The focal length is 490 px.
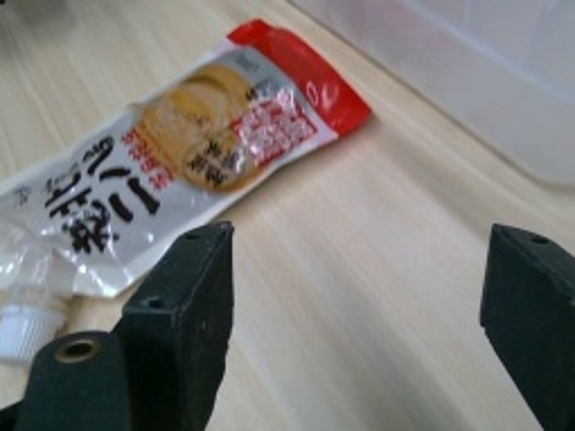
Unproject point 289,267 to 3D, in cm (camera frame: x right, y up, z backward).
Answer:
(0.1, -1.9, -17.8)

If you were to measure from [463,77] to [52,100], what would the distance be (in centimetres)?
21.0

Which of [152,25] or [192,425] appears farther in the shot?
[152,25]

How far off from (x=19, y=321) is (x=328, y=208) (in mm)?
121

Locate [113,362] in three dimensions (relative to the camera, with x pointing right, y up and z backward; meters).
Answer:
(-0.022, -0.019, -0.064)

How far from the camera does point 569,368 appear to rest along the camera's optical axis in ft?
0.23

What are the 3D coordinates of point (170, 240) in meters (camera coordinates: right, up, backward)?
(-0.044, -0.009, -0.188)

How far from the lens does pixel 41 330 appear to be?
18.1cm

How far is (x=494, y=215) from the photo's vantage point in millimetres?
172

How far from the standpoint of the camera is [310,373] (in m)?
0.16

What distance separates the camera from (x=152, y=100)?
0.742ft

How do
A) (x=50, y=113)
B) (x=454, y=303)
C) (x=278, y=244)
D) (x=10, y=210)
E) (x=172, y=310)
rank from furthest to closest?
(x=50, y=113) → (x=10, y=210) → (x=278, y=244) → (x=454, y=303) → (x=172, y=310)

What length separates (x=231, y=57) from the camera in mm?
223

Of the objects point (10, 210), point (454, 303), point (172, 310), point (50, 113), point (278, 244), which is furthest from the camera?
point (50, 113)

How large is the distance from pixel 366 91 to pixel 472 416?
14.1 cm

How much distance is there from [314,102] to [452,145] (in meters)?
0.06

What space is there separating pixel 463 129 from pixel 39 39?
25.6cm

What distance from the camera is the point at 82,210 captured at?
19.1 cm

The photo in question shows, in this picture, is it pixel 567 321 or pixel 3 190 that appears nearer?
pixel 567 321

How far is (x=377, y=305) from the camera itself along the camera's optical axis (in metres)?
0.16

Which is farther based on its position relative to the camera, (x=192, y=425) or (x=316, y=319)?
(x=316, y=319)

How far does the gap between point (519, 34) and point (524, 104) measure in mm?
90

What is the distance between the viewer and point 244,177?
19.3cm
